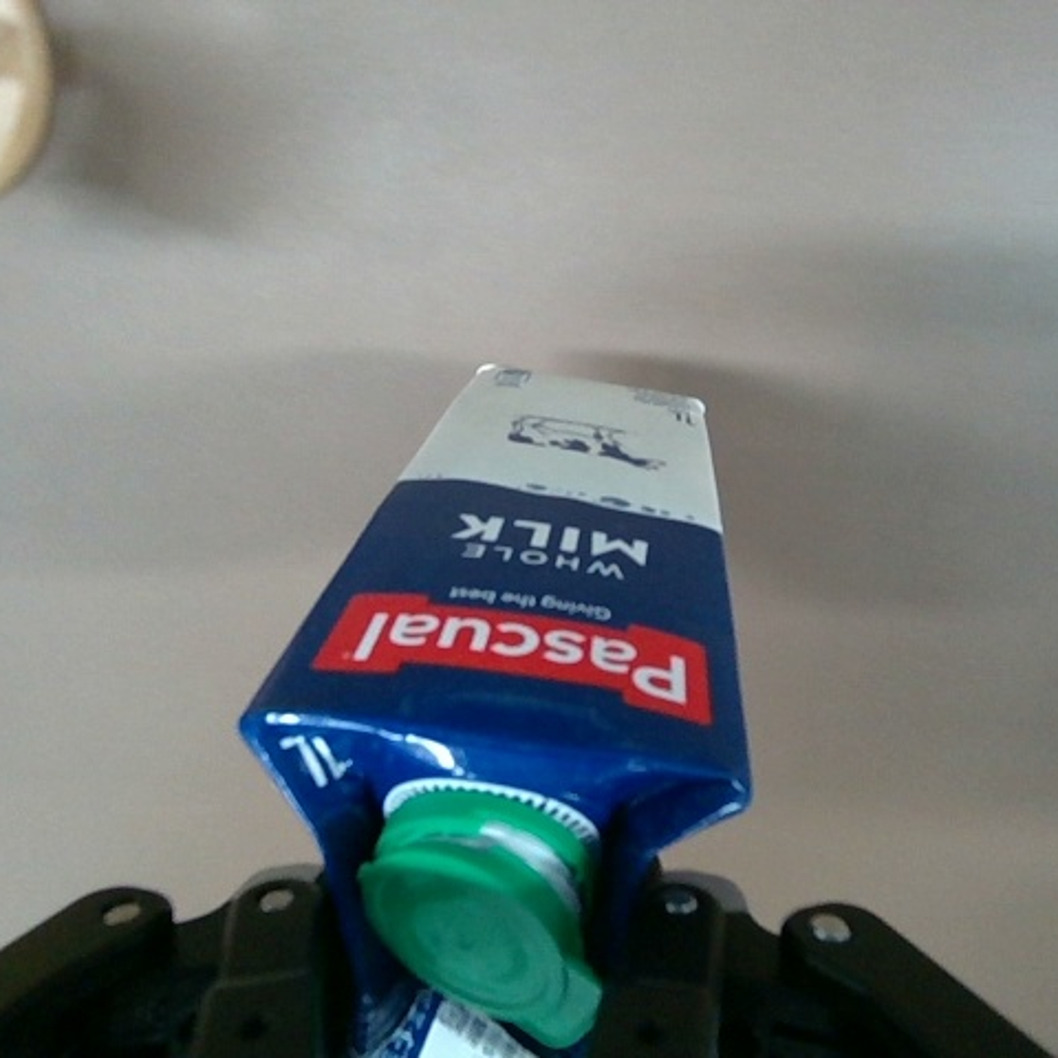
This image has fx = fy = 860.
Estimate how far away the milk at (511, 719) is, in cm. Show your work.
True size ≈ 6.1 cm
Endpoints: (322, 595), (685, 834)
Apparent size = √((685 − 322)² + (834 − 595)²) = 435 px
Distance from the camera = focal length × true size / apparent size = 860 × 6.1 / 435 = 12.1 cm
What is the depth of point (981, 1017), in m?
0.092
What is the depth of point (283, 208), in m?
0.367
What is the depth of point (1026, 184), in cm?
34.7
